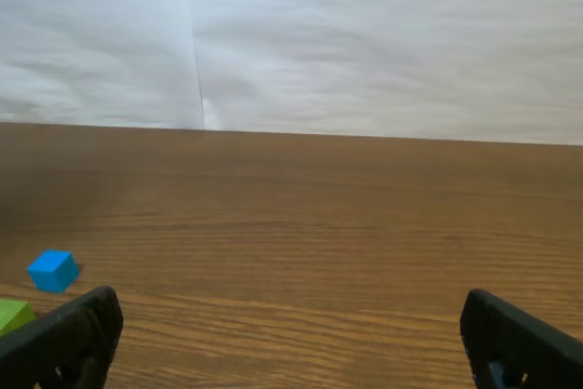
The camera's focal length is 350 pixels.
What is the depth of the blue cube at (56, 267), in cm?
30.3
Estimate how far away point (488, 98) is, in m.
0.57
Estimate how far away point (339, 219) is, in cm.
42.2
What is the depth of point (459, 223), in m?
0.41
